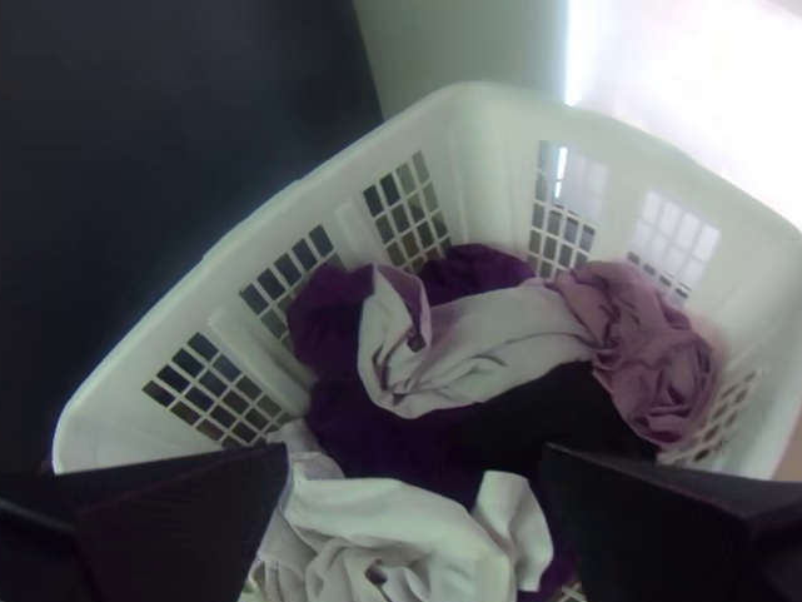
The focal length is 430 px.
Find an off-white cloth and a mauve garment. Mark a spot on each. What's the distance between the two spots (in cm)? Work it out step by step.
Off-white cloth: at (452, 353), depth ≈ 37.8 cm
Mauve garment: at (652, 362), depth ≈ 33.6 cm
Offset in the image plane ≈ 17.5 cm
Depth offset = 37.8 - 33.6 = 4.2 cm
Straight-line distance = √(offset in the image plane² + depth offset²) = √(17.5² + 4.2²) = 18.0 cm
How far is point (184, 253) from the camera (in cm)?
86.2
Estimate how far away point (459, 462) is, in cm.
36.4
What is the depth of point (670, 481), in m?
0.062
